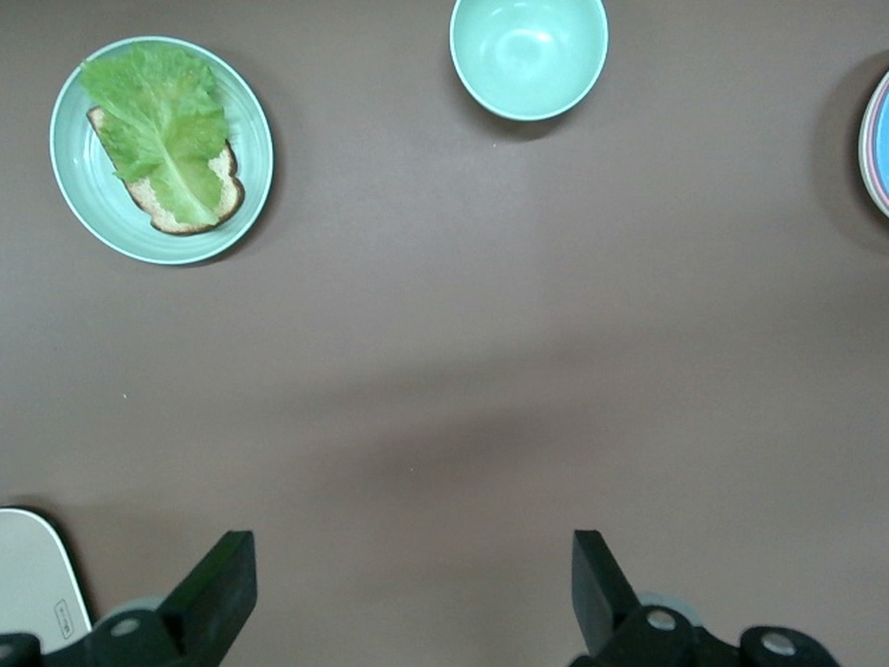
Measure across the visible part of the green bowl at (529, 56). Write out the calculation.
True size: about 13.0 cm
Edges: (453, 60), (603, 60)
Size in pixels = 603 - 453 = 150 px
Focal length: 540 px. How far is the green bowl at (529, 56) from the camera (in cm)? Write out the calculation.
Distance from the camera = focal length * true size / size in pixels = 540 * 13.0 / 150 = 46.8 cm
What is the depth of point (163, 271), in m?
0.527
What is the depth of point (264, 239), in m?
0.525
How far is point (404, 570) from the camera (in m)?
0.580
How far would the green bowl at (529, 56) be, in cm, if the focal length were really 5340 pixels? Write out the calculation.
Distance from the camera = focal length * true size / size in pixels = 5340 * 13.0 / 150 = 462.8 cm
